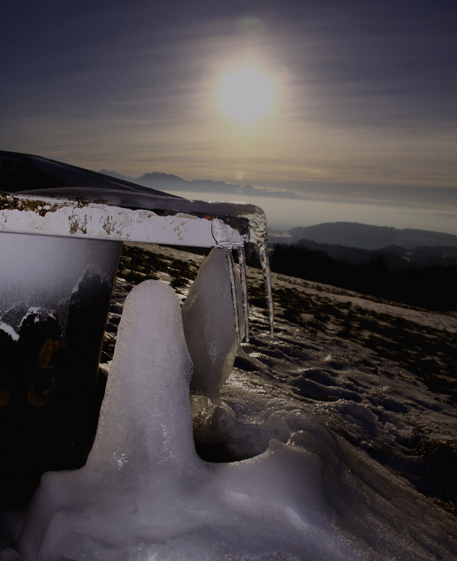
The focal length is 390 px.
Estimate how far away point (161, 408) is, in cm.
51.6
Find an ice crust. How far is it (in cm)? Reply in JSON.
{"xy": [211, 325], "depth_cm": 70.9}
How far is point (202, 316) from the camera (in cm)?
71.4
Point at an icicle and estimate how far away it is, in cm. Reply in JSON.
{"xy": [233, 295], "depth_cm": 58.4}
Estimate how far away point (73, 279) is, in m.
0.562
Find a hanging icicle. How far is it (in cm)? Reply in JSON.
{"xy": [237, 239], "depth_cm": 49.5}
